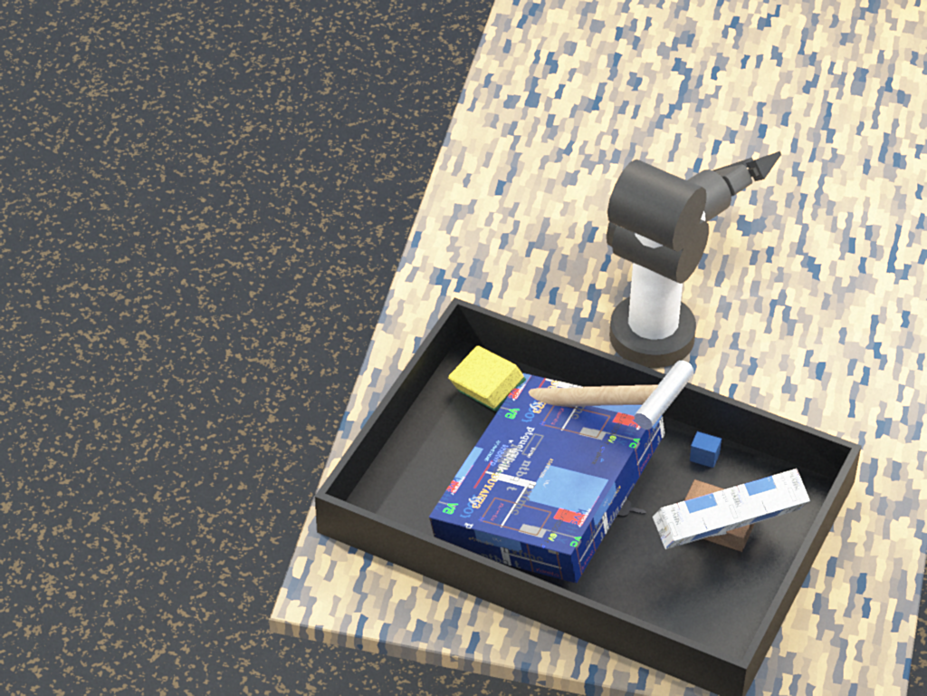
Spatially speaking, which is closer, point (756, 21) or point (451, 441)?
point (451, 441)

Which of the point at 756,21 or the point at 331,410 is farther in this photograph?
the point at 331,410

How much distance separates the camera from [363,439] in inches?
127.51

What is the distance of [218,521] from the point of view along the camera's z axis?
14.228 ft

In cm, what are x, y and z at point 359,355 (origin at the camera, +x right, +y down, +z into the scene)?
(-19.4, 1.4, 460.8)

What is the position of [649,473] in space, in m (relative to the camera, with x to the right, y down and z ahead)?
(0.249, 0.168, 3.291)

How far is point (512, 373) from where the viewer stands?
3.31m

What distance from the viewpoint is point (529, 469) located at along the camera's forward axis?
3.20 m

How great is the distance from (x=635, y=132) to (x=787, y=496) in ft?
2.66

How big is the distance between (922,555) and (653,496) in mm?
359

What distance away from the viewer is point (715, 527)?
3.11 meters

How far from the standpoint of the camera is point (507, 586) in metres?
3.11

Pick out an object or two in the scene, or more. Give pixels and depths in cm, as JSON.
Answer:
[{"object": "box", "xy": [731, 508], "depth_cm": 312.6}, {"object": "sponge", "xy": [486, 378], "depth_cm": 332.4}]

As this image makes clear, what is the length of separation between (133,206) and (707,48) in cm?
144.9

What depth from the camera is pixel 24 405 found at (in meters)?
4.52

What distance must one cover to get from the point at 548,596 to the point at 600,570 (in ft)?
0.41

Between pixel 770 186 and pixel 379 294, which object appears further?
pixel 379 294

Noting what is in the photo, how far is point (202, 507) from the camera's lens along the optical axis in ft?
14.30
